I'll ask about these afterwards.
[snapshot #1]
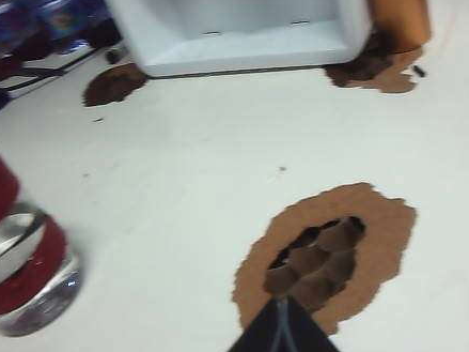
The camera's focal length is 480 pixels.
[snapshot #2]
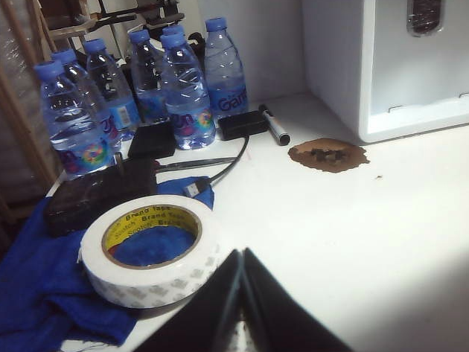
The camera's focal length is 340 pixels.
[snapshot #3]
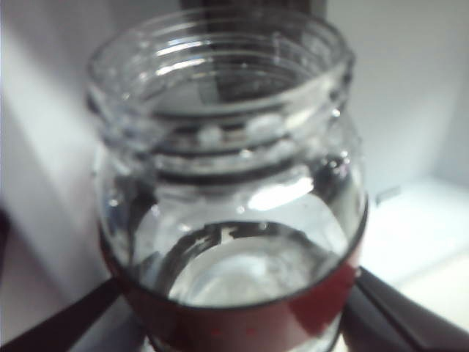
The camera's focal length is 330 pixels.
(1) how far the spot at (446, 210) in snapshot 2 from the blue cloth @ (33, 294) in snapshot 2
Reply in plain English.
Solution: Looks like 38.5 cm.
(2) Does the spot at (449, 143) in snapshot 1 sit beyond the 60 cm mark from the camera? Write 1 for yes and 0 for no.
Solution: 0
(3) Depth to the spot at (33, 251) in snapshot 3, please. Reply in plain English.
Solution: Somewhere near 28.3 cm.
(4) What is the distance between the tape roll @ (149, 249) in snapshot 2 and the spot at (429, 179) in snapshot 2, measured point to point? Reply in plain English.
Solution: About 30.4 cm, straight-line.
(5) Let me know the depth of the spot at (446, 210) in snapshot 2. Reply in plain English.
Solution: Roughly 32.6 cm from the viewpoint.
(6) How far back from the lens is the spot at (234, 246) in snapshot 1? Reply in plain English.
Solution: About 29.7 cm.
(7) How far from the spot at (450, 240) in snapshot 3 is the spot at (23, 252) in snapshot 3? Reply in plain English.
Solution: I get 32.9 cm.
